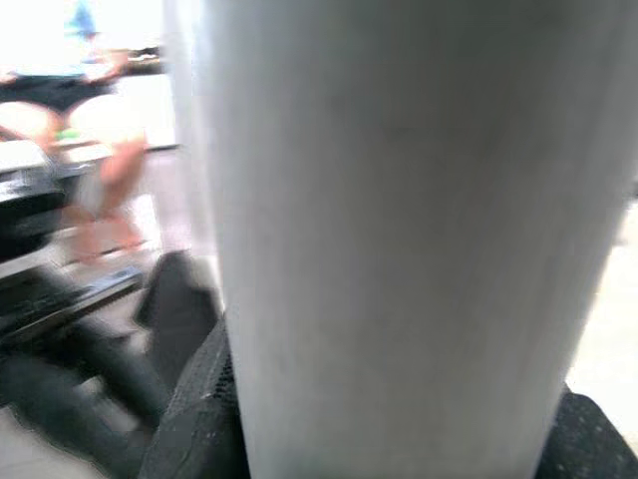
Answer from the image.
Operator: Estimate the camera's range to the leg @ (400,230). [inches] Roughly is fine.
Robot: The camera is 2 in from the leg @ (400,230).
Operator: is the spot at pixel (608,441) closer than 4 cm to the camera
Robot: No
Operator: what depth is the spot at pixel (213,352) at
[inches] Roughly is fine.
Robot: 3 in, roughly.
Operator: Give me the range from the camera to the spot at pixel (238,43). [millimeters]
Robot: Close to 43 mm.
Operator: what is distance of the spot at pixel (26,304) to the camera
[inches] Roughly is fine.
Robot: 7 in or so.
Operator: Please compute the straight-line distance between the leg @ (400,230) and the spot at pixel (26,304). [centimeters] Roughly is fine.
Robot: It's about 19 cm.
